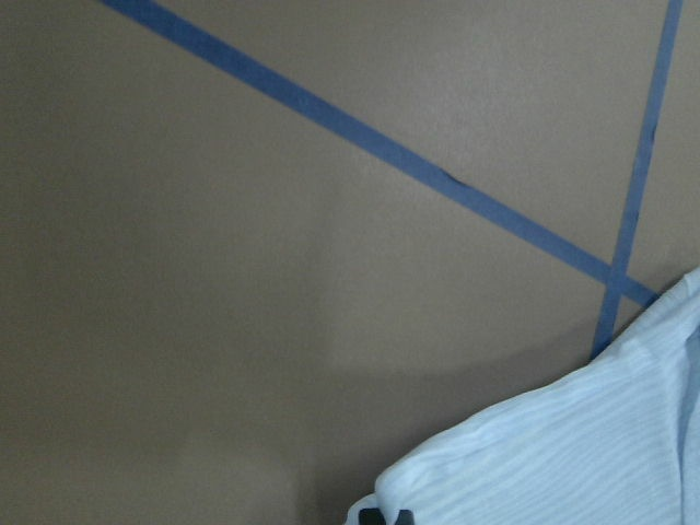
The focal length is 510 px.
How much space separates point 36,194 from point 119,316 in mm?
46

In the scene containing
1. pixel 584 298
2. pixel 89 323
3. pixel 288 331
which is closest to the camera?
pixel 89 323

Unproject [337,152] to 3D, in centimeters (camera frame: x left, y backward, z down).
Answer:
(0.5, -19.6, -4.3)

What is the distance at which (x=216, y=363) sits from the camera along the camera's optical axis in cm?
17.2

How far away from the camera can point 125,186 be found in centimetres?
16.7

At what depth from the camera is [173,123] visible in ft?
0.572

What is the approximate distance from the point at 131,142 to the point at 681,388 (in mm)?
257

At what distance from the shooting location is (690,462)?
0.235 meters

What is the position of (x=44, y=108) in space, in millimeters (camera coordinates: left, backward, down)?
(97, -161, -50)

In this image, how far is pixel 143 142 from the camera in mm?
170

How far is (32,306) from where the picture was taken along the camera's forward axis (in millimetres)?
155

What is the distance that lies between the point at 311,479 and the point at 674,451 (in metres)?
0.171

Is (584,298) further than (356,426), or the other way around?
(584,298)

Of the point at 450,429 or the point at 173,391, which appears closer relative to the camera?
the point at 173,391

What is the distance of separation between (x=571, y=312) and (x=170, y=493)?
177 mm

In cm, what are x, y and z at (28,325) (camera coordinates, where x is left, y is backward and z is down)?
(9.7, -15.4, 1.8)

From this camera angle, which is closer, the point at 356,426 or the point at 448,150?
the point at 356,426

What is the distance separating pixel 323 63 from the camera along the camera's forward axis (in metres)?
0.198

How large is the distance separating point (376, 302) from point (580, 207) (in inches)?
4.46

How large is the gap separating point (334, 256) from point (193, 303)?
0.053 metres

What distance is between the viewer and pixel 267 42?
0.190m

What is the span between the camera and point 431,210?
208 mm

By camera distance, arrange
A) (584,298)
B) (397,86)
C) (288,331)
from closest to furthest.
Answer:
(288,331) < (397,86) < (584,298)
